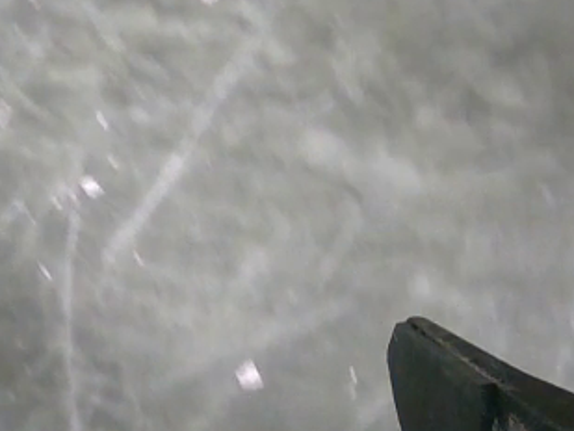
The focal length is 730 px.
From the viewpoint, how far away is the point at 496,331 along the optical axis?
0.289m

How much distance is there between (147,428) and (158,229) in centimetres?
9.2

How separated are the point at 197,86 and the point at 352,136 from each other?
0.215 feet

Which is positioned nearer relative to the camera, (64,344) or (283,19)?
(283,19)

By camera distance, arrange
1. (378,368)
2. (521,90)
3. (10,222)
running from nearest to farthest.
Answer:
(521,90) → (378,368) → (10,222)

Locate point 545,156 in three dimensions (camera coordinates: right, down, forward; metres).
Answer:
(0.093, -0.021, 0.278)

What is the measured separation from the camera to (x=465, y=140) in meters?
0.282

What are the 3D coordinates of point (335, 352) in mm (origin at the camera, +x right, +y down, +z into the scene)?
(19, 56, 303)

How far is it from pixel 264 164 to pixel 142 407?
124mm

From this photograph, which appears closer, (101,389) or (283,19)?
(283,19)

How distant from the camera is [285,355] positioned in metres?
0.307

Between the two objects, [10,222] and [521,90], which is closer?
[521,90]

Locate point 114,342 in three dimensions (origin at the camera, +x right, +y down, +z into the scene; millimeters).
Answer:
(-78, 57, 321)

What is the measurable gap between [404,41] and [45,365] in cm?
21.1

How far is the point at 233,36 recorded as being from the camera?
292 mm

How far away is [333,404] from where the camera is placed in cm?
30.6

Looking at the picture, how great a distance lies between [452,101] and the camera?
28.1 centimetres

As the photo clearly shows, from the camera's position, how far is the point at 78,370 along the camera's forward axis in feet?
1.071

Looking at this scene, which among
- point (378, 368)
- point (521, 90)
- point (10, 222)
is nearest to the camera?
point (521, 90)

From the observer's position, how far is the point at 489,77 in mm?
277

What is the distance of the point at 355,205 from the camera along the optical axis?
0.292 m

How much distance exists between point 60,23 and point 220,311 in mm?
140

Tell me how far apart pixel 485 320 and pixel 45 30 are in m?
0.216
